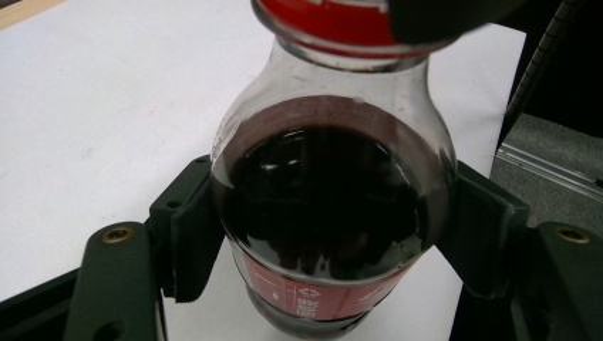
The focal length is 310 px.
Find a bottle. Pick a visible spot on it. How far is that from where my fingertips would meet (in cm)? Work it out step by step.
Where the fingertips would meet: pixel (329, 176), depth ~ 11.2 cm
Bottle: pixel (333, 166), depth ~ 6.5 cm
Forward = object depth - fingertip depth = 6.5 - 11.2 = -4.7 cm
Right of the fingertips ~ -0.3 cm
Down from the fingertips ~ -0.3 cm
Distance = sqrt(forward**2 + right**2 + down**2) = sqrt((-4.7)**2 + (-0.3)**2 + (-0.3)**2) = 4.7 cm
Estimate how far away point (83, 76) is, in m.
0.290
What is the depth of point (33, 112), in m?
0.260
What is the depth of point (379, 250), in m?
0.070
